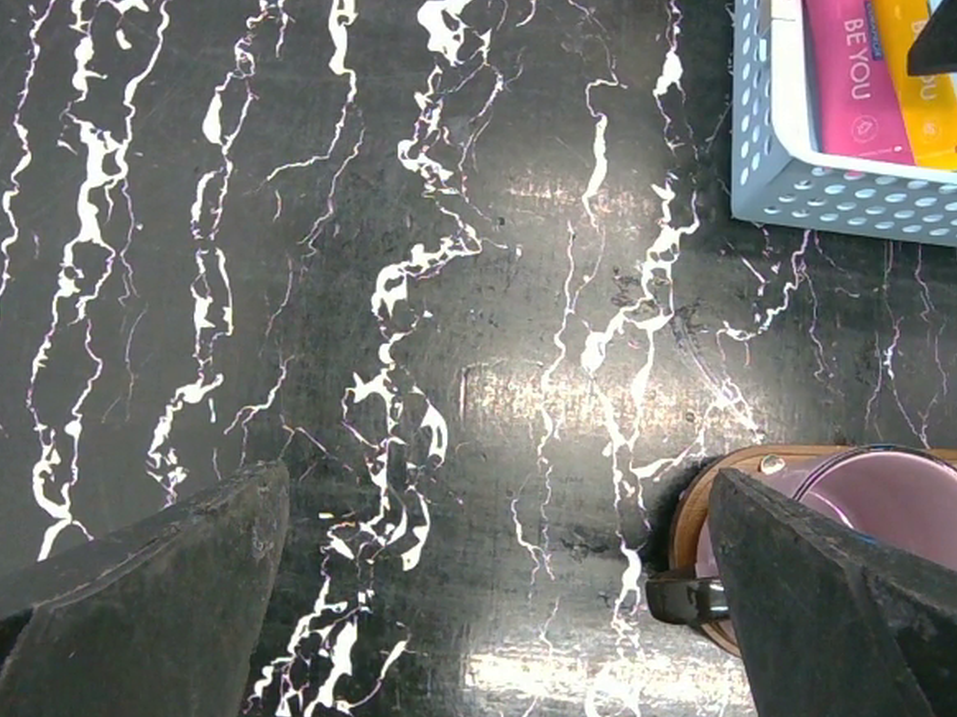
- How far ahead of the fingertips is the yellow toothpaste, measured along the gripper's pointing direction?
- 277mm
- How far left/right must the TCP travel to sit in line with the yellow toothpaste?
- 233mm to the right
